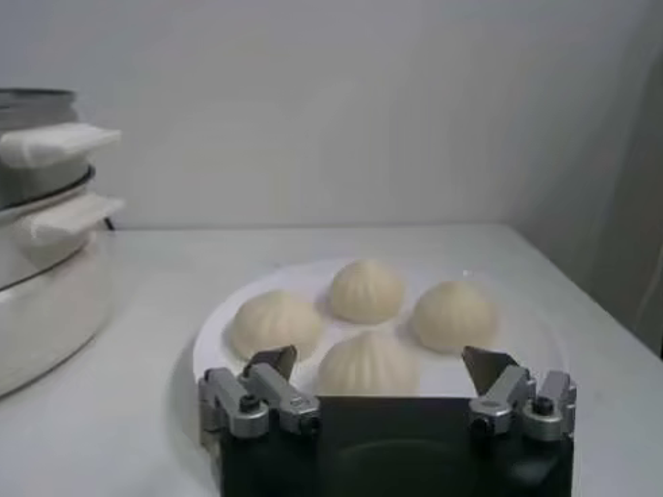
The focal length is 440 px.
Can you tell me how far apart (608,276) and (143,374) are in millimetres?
731

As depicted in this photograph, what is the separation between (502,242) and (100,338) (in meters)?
0.579

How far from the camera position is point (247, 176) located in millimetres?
676

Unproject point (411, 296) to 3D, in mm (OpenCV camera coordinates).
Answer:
(92, 55, 506)

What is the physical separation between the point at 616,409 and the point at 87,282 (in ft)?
1.581

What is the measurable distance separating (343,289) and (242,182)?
0.312 meters

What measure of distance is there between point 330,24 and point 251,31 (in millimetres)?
105

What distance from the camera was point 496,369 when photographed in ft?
0.612

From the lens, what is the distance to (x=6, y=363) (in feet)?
1.136

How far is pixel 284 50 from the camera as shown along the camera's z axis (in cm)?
60.6

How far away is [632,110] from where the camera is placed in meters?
0.625

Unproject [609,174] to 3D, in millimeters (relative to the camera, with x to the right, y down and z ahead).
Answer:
(438, -116, 665)

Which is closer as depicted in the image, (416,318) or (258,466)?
(258,466)

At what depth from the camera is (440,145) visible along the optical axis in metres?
0.651

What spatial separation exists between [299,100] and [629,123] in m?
0.495

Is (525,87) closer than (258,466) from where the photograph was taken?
No

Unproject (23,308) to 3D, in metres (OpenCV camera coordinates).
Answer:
(-0.234, 0.046, 0.350)

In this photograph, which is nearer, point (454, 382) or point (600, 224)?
point (454, 382)

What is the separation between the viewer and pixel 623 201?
26.84 inches

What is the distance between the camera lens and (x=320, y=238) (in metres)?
0.694

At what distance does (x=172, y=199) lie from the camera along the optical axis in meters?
0.693

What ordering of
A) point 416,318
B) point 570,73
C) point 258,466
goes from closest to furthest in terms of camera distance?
point 258,466 < point 416,318 < point 570,73

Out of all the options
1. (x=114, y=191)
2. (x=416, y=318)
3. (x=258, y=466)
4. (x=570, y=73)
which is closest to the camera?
(x=258, y=466)
